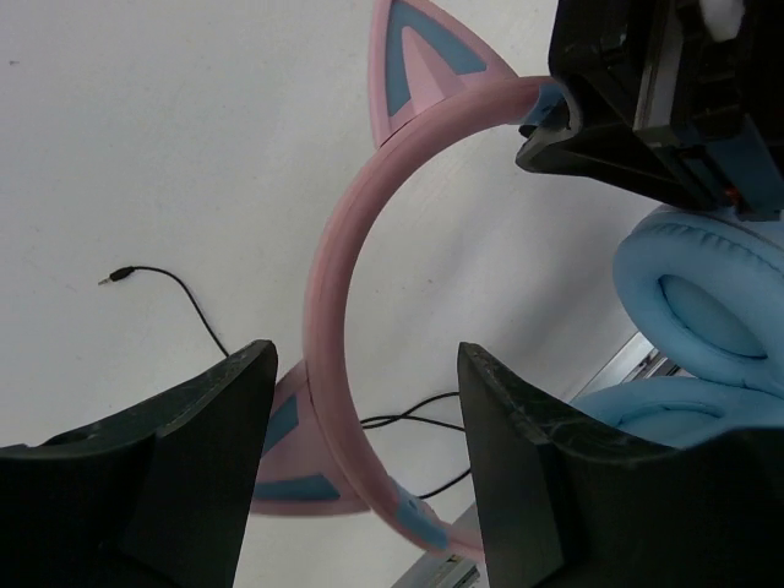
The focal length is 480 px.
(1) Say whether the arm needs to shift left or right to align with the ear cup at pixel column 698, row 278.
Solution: Right!
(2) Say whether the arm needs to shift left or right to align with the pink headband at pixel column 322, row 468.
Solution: Left!
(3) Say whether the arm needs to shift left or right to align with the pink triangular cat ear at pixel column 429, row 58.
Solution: Right!
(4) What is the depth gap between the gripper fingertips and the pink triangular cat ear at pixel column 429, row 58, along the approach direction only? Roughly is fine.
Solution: 3 in.
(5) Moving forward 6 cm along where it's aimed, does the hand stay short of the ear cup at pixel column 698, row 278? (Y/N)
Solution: N.
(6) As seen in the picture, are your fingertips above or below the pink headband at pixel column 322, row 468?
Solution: Above.
